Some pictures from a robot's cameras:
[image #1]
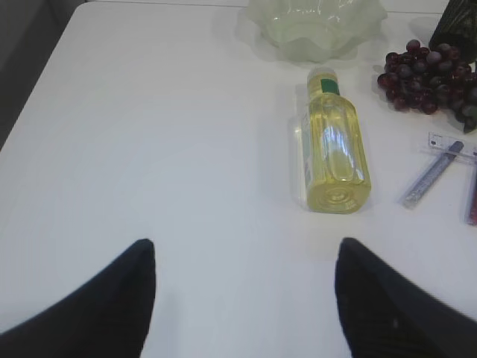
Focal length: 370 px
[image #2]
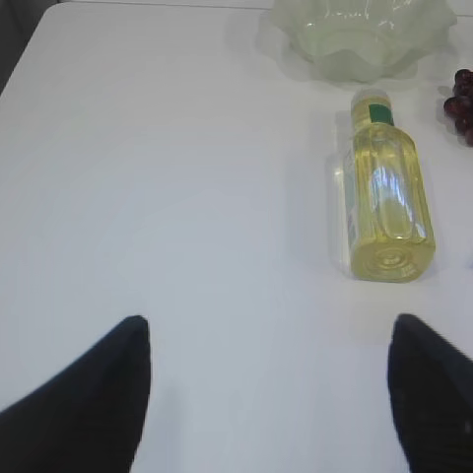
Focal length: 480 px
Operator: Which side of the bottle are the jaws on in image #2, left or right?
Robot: Left
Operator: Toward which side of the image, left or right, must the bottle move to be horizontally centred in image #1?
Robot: Left
